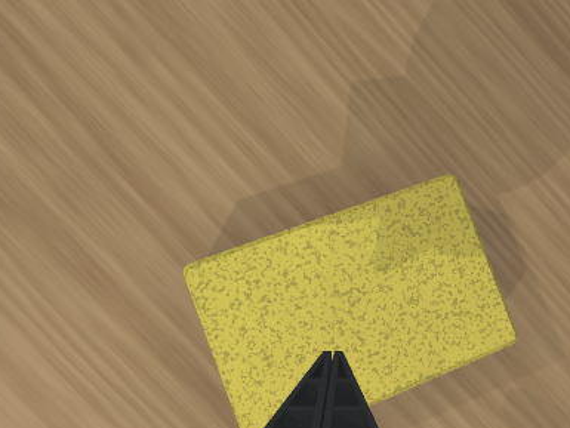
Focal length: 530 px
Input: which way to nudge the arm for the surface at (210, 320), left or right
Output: It's left for the surface at (210, 320).
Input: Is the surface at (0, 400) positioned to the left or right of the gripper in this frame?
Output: Left, as far as I can tell.
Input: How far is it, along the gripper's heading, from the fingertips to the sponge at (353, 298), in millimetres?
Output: The sponge at (353, 298) is 53 mm ahead.
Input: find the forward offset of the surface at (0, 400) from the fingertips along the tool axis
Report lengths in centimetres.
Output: 4.7 cm forward.
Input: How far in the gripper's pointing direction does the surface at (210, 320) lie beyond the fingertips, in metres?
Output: Close to 0.040 m.
